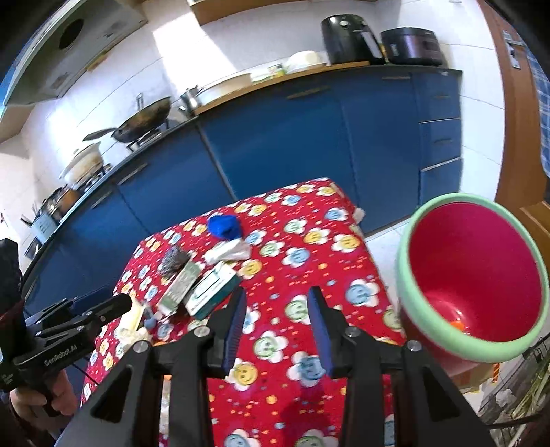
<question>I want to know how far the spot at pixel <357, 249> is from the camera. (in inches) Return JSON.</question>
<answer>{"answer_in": 10.8}</answer>
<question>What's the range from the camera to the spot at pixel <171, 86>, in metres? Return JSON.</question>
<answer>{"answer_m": 0.791}</answer>
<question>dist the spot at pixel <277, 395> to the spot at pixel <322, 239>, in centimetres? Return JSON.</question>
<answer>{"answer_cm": 22.4}</answer>
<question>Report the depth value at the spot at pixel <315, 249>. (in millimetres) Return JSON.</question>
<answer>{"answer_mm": 302}</answer>
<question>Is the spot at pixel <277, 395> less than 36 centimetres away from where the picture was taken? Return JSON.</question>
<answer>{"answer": true}</answer>
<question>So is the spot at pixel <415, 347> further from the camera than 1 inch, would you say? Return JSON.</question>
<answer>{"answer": true}</answer>
